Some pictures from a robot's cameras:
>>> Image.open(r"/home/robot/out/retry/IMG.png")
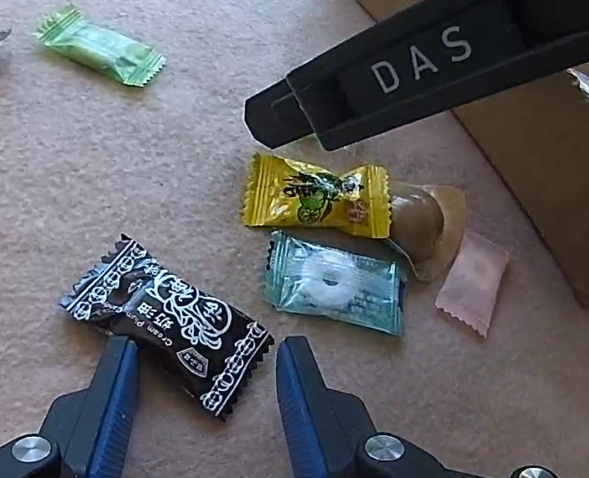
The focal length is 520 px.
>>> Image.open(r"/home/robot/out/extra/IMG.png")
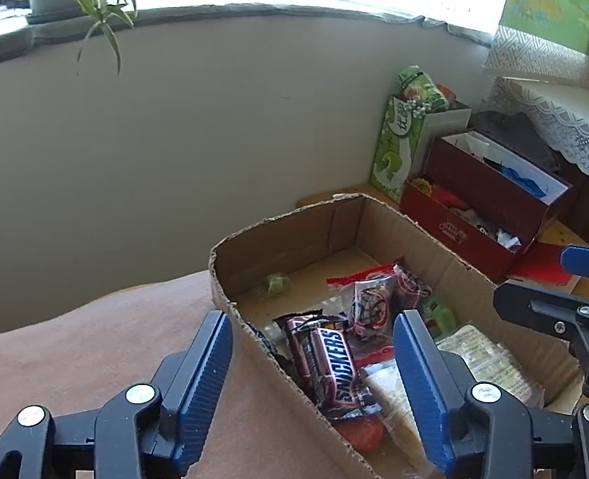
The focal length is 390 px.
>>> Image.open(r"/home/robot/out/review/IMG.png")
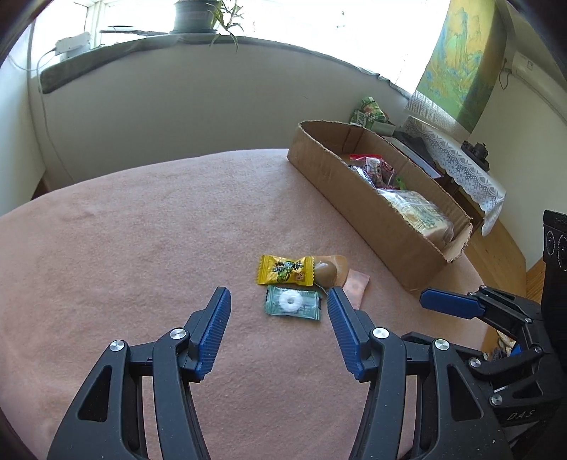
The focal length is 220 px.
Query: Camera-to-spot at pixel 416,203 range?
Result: 242 millimeters
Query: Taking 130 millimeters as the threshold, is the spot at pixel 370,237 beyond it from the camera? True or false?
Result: True
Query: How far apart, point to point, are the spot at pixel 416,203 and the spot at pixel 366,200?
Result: 94 millimeters
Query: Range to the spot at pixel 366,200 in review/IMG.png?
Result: 210 millimeters
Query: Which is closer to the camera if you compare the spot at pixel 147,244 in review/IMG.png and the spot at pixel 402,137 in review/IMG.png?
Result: The spot at pixel 147,244 in review/IMG.png
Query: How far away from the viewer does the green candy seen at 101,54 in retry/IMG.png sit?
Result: 166 millimeters
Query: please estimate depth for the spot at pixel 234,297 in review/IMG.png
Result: 167 millimeters
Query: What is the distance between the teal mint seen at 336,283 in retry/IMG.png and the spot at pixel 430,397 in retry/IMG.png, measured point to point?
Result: 46 millimeters
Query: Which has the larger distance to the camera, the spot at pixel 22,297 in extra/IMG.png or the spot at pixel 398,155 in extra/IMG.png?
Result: The spot at pixel 398,155 in extra/IMG.png
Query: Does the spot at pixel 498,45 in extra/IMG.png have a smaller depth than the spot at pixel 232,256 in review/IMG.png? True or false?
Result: False
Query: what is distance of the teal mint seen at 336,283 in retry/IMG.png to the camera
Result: 153 millimeters
